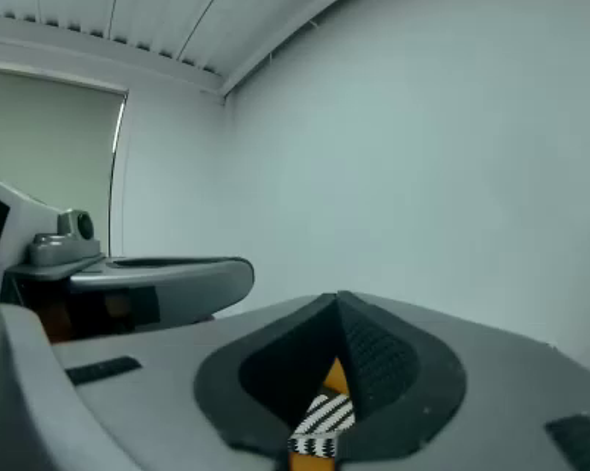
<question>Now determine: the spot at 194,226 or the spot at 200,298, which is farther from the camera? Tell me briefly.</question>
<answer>I think the spot at 194,226.</answer>
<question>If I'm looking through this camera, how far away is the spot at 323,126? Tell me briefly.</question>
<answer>Maybe 1.22m.</answer>
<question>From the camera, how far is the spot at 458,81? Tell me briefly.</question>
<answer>I'd estimate 0.61m.</answer>
